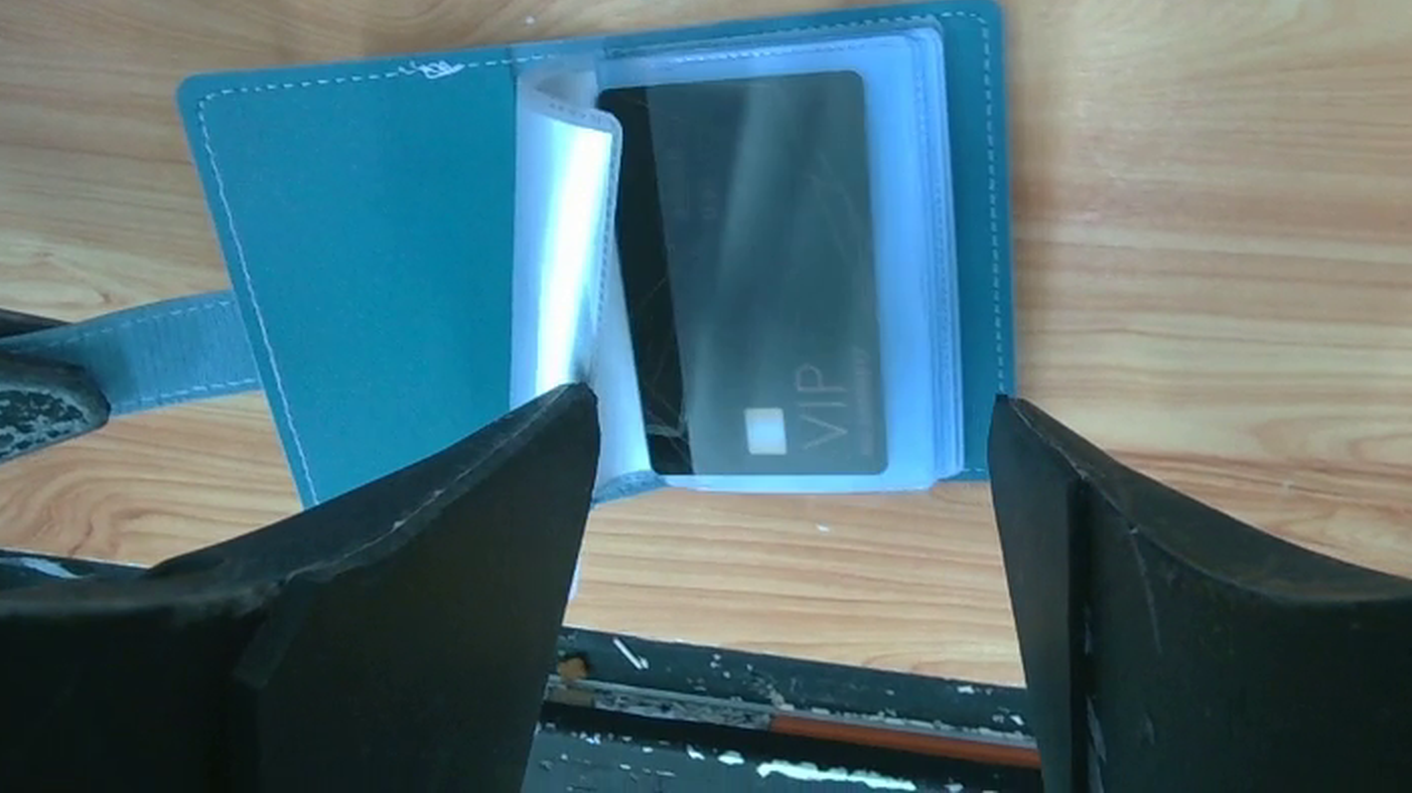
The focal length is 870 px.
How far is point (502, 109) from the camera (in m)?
0.163
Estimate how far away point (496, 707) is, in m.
0.105
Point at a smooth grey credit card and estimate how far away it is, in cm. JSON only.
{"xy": [746, 258], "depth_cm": 17.8}
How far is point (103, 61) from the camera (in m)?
0.197
